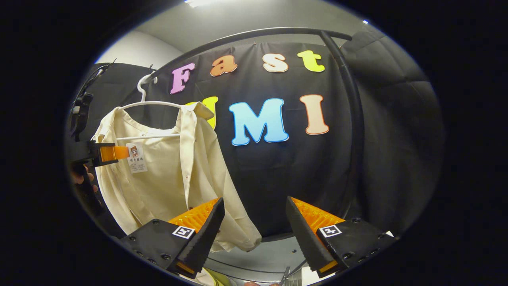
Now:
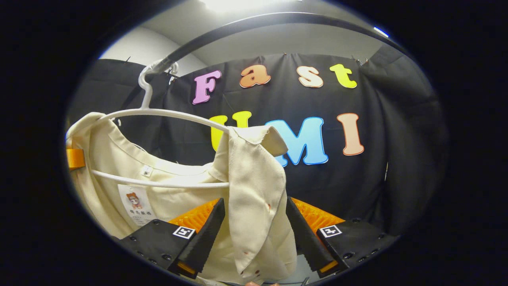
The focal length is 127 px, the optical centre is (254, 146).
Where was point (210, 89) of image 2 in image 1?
[185, 79]
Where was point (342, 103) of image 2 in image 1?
[307, 86]
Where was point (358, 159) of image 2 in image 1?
[323, 138]
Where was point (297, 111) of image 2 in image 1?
[260, 93]
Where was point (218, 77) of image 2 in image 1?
[192, 68]
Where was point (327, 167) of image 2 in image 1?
[289, 145]
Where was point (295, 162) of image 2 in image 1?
[256, 140]
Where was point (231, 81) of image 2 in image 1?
[203, 71]
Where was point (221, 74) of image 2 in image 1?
[195, 66]
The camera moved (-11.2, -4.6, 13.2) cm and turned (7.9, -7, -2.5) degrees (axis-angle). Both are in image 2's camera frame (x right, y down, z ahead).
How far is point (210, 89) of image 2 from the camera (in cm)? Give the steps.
In image 1: (185, 79)
Lens distortion: too large to triangulate
Depth by eye: about 85.1 cm
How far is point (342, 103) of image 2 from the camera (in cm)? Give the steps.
In image 1: (307, 86)
Lens distortion: too large to triangulate
Depth by eye: about 68.3 cm
